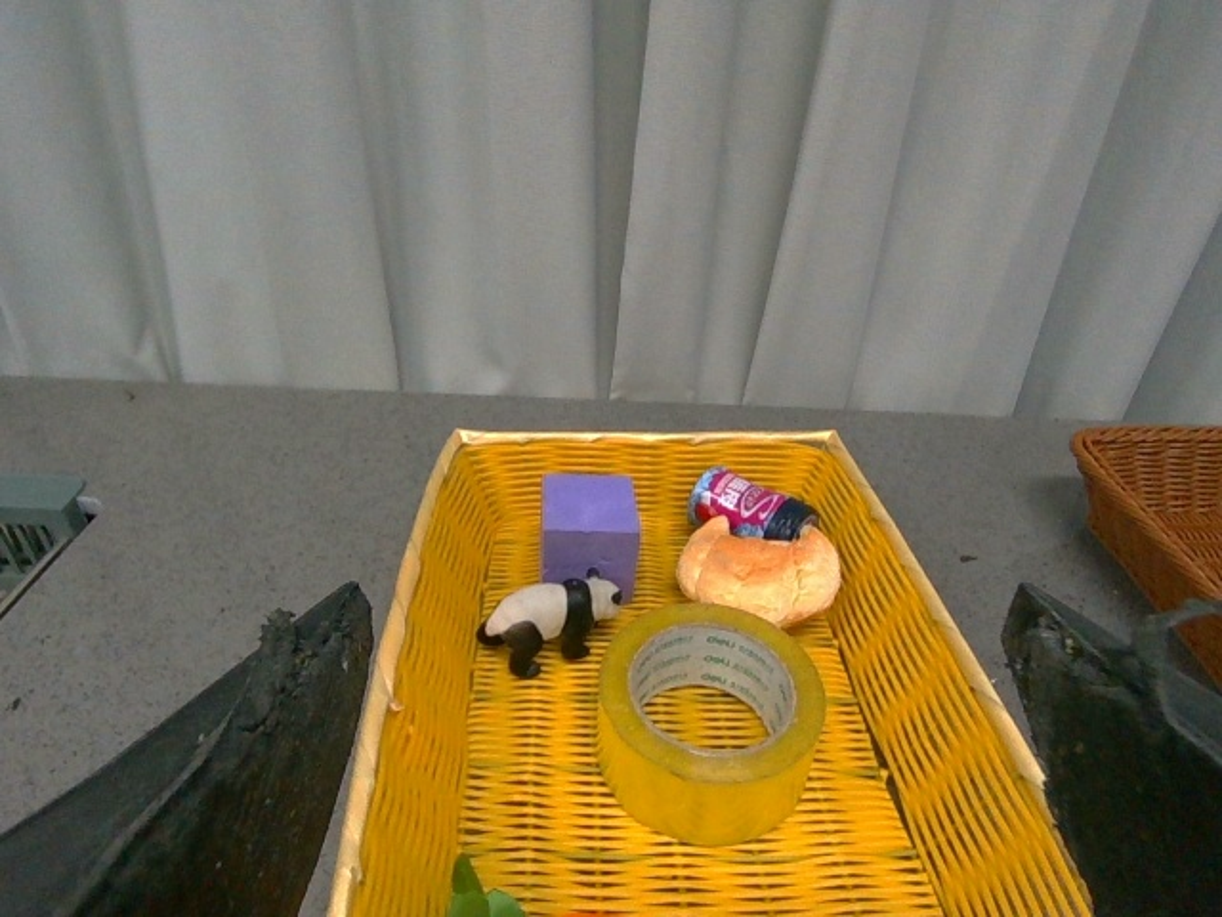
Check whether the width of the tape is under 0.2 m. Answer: yes
